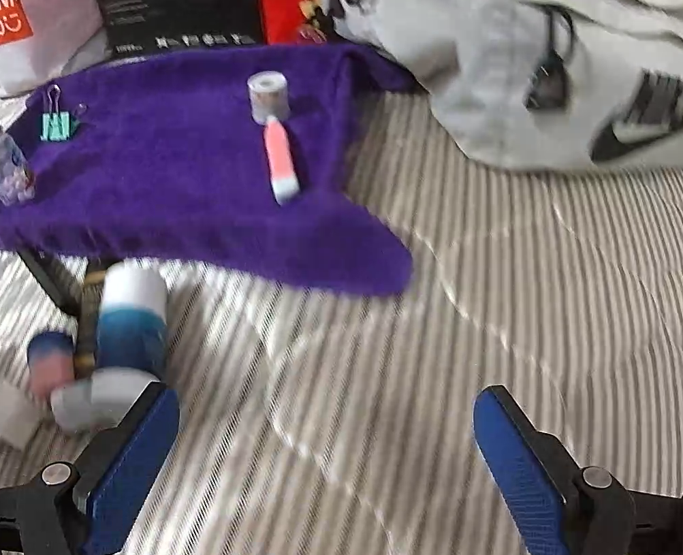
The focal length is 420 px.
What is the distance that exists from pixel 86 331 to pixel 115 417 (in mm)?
60

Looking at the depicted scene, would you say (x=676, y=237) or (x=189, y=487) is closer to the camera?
(x=189, y=487)

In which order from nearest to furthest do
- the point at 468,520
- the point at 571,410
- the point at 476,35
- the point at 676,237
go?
the point at 468,520
the point at 571,410
the point at 476,35
the point at 676,237

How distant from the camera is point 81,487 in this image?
62 mm

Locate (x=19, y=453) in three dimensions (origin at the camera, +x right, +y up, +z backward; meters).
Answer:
(-0.180, -0.100, -0.169)

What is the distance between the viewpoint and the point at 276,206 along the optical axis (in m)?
0.255

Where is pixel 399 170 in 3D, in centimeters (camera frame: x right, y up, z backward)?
(4.0, 7.3, -27.9)

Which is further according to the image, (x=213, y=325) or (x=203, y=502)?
(x=213, y=325)

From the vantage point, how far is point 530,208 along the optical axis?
10.14 inches

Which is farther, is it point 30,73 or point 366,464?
point 30,73

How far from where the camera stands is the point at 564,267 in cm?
23.0

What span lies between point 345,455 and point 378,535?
0.131 feet

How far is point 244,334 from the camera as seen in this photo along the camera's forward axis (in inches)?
8.37

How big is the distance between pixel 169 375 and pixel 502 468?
0.169 metres

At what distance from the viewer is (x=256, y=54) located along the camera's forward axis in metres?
0.323

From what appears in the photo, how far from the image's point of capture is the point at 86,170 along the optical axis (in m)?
0.292

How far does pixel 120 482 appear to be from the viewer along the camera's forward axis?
70 mm

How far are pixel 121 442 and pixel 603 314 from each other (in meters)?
0.241

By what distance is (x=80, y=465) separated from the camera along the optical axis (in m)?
0.068

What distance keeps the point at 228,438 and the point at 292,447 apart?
31 millimetres

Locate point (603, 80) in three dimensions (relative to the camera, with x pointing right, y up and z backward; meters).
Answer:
(0.162, 0.120, -0.200)

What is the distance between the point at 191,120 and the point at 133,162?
6.1cm

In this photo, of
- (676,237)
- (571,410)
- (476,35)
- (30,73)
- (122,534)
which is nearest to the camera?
(122,534)
